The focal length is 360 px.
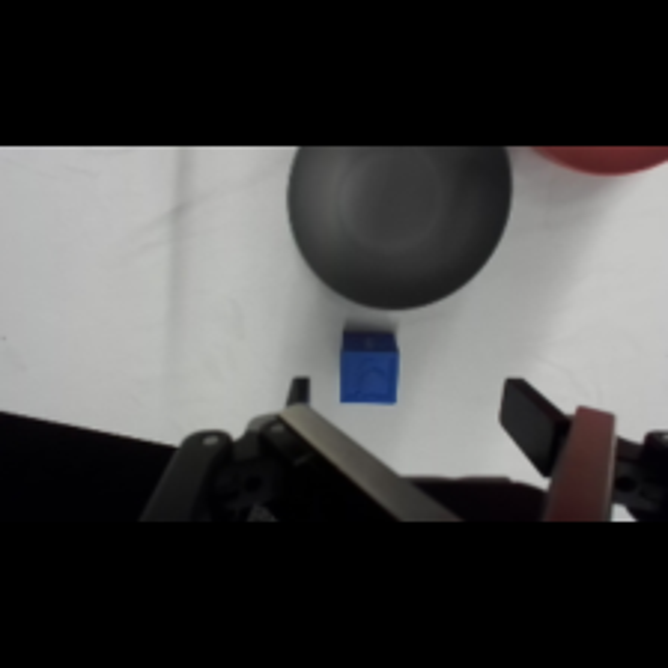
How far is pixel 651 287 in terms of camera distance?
0.36 m

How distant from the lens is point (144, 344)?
406mm

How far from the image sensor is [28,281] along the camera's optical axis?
0.39m

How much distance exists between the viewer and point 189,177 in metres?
0.34

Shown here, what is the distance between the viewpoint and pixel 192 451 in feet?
0.31

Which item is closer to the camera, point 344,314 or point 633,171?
point 633,171

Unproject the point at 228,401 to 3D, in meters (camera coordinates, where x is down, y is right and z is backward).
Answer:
(0.074, -0.127, -0.428)

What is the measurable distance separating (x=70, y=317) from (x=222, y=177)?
234mm

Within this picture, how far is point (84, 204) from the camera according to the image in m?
0.36

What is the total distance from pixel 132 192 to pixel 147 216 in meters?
0.02

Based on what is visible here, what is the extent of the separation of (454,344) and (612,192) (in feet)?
0.65

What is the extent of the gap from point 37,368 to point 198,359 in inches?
7.65

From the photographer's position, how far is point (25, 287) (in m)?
0.39

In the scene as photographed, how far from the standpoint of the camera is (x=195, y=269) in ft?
1.23

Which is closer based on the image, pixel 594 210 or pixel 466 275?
pixel 466 275

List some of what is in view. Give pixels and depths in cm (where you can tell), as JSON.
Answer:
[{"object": "grey bowl", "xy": [401, 225], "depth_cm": 34.5}, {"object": "pink bowl", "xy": [603, 156]}, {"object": "cube", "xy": [368, 368], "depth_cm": 35.1}]

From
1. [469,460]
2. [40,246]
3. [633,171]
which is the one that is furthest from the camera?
[469,460]

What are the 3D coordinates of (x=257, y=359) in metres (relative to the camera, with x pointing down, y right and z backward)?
(0.024, -0.087, -0.407)
